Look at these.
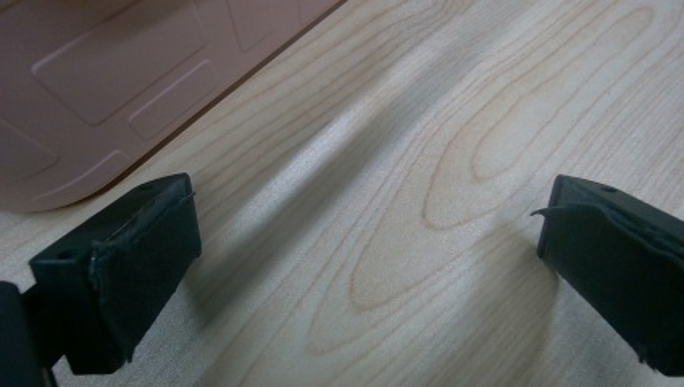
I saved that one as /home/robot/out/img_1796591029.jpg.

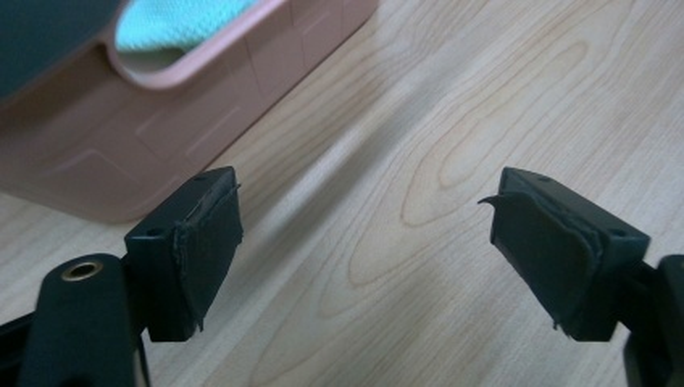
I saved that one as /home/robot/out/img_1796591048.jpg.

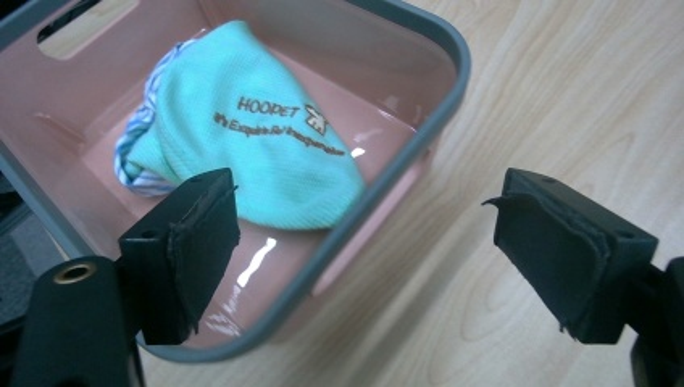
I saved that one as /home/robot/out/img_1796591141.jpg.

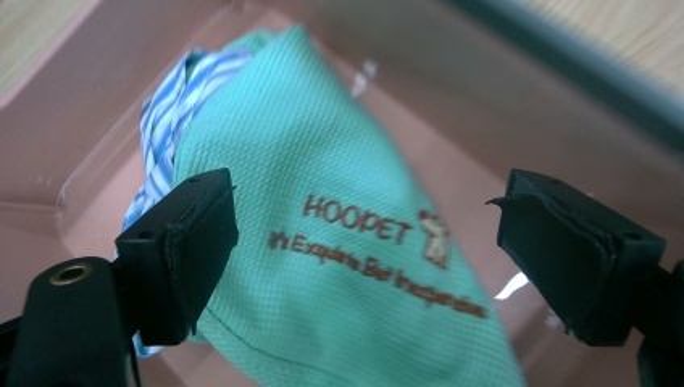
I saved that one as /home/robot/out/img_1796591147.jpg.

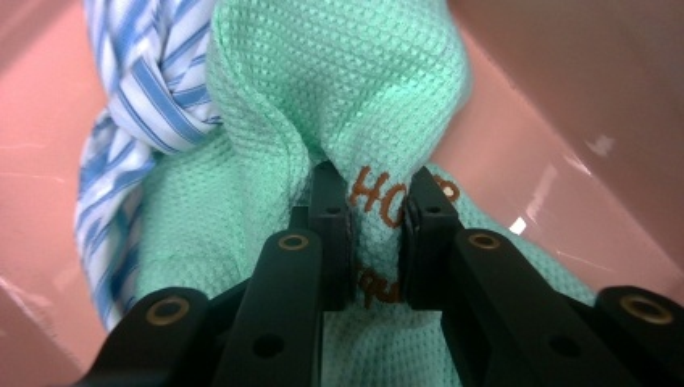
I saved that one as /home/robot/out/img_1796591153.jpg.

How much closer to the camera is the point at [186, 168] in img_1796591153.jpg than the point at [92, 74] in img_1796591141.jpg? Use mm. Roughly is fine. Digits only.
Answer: 176
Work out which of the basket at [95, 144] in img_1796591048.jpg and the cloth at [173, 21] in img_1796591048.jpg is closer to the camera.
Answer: basket
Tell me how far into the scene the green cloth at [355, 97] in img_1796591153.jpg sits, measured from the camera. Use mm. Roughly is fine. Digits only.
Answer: 88
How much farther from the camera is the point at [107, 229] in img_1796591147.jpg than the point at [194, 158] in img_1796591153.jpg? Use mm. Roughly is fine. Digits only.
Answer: 89
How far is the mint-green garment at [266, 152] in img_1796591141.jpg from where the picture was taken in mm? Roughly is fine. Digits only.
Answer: 228
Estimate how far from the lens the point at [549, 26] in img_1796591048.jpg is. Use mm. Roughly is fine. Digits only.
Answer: 169
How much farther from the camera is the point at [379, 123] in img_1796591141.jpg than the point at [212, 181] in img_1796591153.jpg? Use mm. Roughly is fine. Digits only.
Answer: 156
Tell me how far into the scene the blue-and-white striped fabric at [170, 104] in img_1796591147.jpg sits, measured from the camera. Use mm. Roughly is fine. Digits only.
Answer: 161
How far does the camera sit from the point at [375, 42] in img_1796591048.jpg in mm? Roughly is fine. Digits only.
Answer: 168
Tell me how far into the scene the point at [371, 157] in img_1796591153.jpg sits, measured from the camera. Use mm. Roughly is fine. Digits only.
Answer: 86
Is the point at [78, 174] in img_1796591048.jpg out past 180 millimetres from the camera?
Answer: Nope.
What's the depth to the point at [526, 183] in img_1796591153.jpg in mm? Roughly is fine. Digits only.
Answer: 115
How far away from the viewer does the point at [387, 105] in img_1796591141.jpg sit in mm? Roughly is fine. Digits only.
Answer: 254
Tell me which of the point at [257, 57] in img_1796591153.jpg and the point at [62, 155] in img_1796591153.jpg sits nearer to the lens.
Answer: point at [257, 57] in img_1796591153.jpg
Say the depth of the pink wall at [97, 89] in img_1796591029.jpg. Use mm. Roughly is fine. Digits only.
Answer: 77
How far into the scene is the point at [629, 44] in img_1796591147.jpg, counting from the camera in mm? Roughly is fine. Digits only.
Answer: 167
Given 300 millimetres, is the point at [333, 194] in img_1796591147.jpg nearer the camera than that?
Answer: Yep.
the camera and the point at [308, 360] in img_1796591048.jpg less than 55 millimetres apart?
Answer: Nope.
